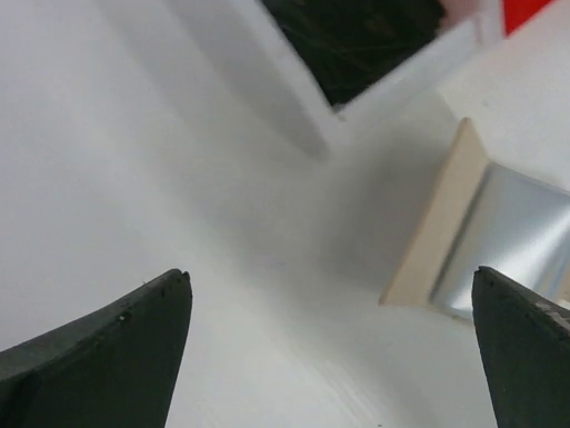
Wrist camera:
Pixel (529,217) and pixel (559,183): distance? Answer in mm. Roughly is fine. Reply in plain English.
Around 29 mm.
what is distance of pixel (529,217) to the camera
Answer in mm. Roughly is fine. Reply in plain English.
I'd say 296 mm.
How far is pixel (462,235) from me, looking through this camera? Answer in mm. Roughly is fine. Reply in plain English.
It's roughly 300 mm from the lens.
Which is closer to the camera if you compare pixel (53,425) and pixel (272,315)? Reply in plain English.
Going with pixel (53,425).
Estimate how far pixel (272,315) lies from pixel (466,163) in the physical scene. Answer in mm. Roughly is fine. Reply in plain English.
It's about 158 mm.
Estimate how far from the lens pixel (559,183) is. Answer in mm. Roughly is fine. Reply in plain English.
Approximately 294 mm.
